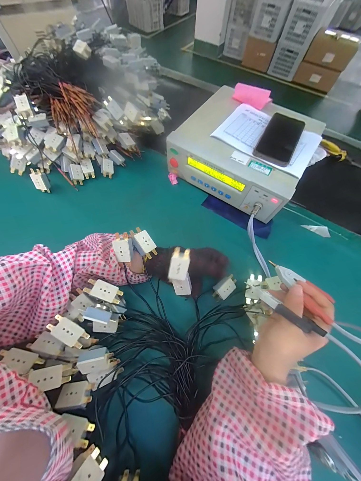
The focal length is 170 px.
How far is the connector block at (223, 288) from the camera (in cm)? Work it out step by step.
Edge pixels: (213, 296), (233, 278)
True size: about 5.4 cm
Apparent size = sqrt((233 - 213)^2 + (296 - 278)^2) = 27 px
Distance = focal length * true size / apparent size = 170 * 5.4 / 27 = 34.0 cm
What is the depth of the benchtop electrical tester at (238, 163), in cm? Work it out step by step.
Edge pixels: (168, 134), (292, 196)
True size: about 36.0 cm
Apparent size = sqrt((292 - 168)^2 + (196 - 134)^2) = 139 px
Distance = focal length * true size / apparent size = 170 * 36.0 / 139 = 44.0 cm
